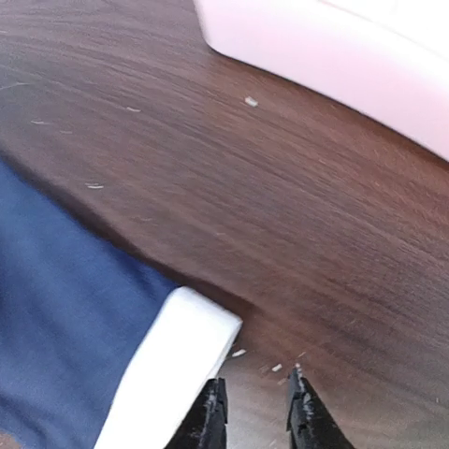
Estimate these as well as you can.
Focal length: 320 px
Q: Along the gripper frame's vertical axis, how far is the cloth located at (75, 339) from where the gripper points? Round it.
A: 1 inch down
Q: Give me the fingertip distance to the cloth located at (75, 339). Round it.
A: About 4 inches
